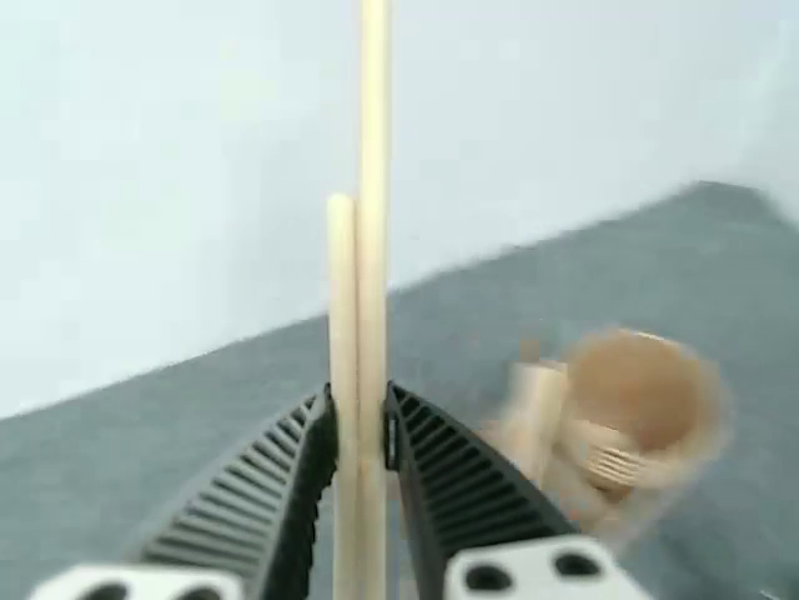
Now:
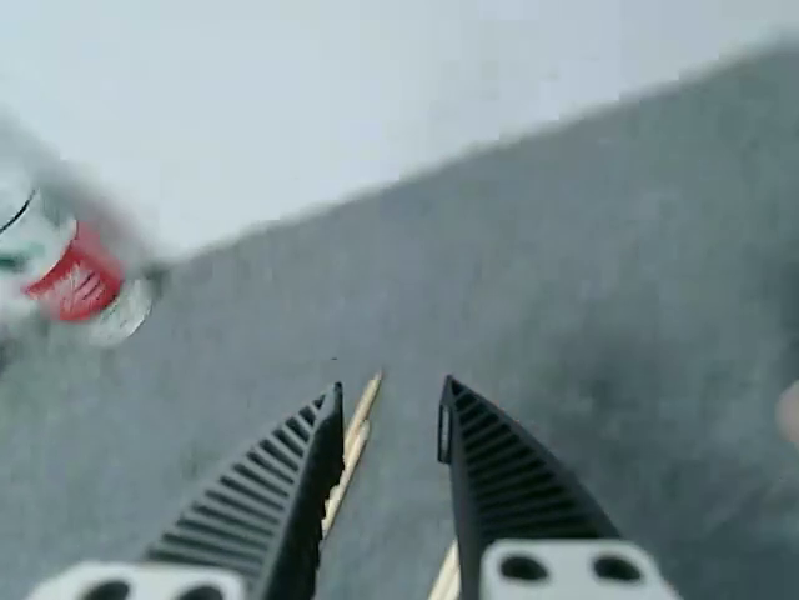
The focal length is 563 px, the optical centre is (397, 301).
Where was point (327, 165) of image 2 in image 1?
[96, 347]
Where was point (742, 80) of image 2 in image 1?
[449, 287]
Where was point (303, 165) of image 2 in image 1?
[70, 348]
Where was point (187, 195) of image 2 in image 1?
out of view
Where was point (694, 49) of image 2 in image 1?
[415, 263]
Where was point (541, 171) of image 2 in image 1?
[297, 356]
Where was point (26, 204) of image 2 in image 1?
out of view
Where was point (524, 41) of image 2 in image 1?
[282, 257]
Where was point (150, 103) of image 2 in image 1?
out of view
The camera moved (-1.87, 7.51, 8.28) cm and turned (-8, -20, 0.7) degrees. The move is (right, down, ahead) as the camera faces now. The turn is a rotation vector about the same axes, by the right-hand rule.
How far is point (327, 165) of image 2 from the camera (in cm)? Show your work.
In image 1: (96, 347)
Lens distortion: small
With the camera's turn undone = (96, 347) rotated by (8, 20, -0.7) degrees = (317, 269)
Parallax in y = 269 - 165 = 104 px
Pixels from centre = 269 - 301 = -32 px
Depth = (focal length * move down - pixels from centre * move ahead) / parallax = (563 * 7.51 - (-32) * 8.28) / 104 = (4228.13 - (-264.96)) / 104 = 4493.09 / 104 = 43.2 cm
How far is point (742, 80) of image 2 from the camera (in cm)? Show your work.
In image 1: (449, 287)
Lens distortion: small
With the camera's turn undone = (449, 287) rotated by (8, 20, -0.7) degrees = (665, 199)
Parallax in y = 199 - 80 = 119 px
Pixels from centre = 199 - 301 = -102 px
Depth = (focal length * move down - pixels from centre * move ahead) / parallax = (563 * 7.51 - (-102) * 8.28) / 119 = (4228.13 - (-844.56)) / 119 = 5072.69 / 119 = 42.6 cm
